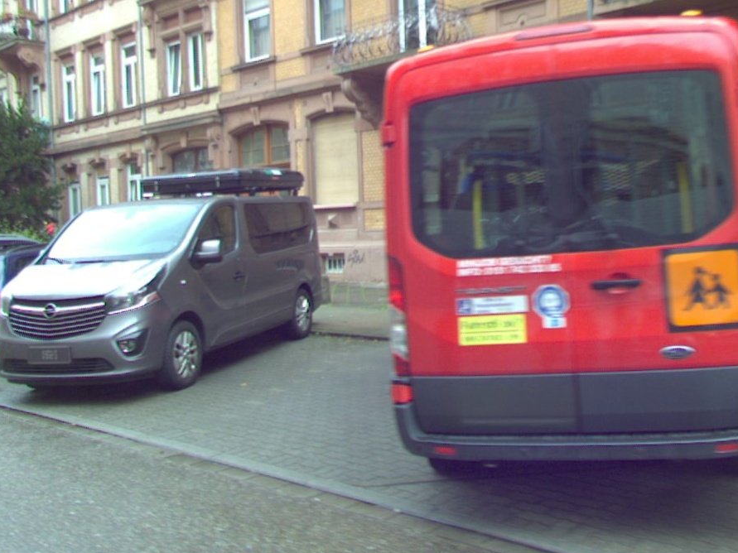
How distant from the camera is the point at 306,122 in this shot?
20.1m

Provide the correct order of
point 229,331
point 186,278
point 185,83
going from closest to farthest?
point 186,278, point 229,331, point 185,83

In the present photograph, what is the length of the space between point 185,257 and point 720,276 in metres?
5.77

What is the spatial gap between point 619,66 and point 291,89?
1681 cm

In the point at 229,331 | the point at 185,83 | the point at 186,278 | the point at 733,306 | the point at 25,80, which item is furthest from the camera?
the point at 25,80

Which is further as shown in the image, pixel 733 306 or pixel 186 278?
pixel 186 278

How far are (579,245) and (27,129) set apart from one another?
26198 mm

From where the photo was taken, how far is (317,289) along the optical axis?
11.8 m

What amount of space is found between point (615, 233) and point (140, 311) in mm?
5222

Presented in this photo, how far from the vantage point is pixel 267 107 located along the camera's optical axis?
68.8 feet

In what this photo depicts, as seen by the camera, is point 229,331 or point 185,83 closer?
point 229,331

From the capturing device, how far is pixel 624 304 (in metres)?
3.88

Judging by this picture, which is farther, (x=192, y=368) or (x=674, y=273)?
(x=192, y=368)

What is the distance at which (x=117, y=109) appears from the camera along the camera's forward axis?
26.0 metres

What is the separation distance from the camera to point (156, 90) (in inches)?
954

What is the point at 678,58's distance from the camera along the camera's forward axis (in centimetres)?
380

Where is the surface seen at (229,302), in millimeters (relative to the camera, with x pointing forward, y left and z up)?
(9261, 1544, -277)

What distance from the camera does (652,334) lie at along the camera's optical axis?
383cm

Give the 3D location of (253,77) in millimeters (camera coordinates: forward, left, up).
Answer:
(21365, 2974, 5023)

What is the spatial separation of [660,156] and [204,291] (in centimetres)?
581

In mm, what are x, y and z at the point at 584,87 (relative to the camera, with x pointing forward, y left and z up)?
(3902, -1039, 882)

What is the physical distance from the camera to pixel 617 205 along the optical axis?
3.80 m

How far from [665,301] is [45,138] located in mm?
26415
